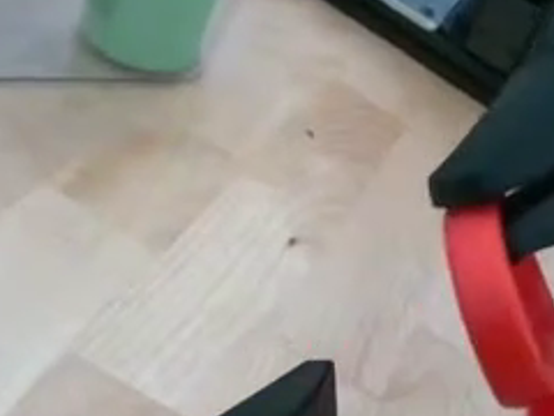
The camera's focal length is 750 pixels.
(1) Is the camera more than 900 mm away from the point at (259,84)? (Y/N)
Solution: N
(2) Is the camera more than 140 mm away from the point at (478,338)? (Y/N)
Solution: N
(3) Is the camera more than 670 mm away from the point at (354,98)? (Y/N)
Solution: N
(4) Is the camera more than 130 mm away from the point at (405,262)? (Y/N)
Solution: Y
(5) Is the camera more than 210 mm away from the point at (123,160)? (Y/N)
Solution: Y
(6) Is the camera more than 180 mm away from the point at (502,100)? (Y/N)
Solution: N
